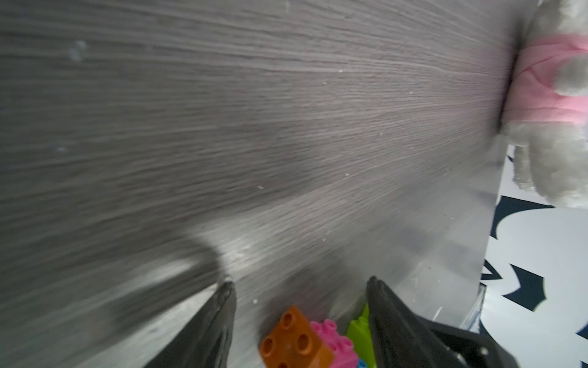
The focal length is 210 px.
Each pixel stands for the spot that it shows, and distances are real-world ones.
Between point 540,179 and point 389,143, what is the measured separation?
31.6cm

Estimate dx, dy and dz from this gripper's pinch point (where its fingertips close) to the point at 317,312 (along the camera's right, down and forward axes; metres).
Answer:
(0.015, 0.043, 0.058)

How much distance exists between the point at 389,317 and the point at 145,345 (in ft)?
0.33

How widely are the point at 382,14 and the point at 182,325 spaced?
199mm

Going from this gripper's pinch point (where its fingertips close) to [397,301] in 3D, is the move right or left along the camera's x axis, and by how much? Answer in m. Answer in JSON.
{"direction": "right", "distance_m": 0.038}

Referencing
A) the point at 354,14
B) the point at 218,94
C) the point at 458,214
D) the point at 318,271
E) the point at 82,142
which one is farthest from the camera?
the point at 458,214

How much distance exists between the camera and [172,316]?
0.302ft

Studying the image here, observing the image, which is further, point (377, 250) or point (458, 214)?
point (458, 214)

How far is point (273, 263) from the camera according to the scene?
0.12 metres

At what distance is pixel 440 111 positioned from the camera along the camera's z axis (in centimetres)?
20.9

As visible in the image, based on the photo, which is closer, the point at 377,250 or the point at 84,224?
the point at 84,224

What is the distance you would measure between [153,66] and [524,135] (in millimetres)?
480

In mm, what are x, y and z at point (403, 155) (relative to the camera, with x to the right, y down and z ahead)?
(93, -19, 181)

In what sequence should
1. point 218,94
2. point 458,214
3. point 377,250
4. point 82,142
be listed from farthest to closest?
point 458,214
point 377,250
point 218,94
point 82,142

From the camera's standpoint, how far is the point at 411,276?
0.814 feet

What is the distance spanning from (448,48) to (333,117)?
16.1cm

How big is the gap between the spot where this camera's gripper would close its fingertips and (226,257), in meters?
0.04

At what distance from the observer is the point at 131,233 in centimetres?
7.7

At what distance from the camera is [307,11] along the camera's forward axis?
102 millimetres

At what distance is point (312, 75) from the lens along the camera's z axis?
110 millimetres

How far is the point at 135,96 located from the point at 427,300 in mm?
391

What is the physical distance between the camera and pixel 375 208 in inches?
6.72

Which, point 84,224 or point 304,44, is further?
point 304,44

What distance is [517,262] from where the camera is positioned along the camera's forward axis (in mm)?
528

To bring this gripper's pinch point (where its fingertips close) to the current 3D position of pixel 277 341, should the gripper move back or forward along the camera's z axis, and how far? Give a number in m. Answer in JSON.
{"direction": "forward", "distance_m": 0.027}

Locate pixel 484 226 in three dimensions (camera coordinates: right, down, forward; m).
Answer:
(0.412, 0.100, 0.453)

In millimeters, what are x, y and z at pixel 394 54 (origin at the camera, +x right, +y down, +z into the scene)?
(69, -83, 147)
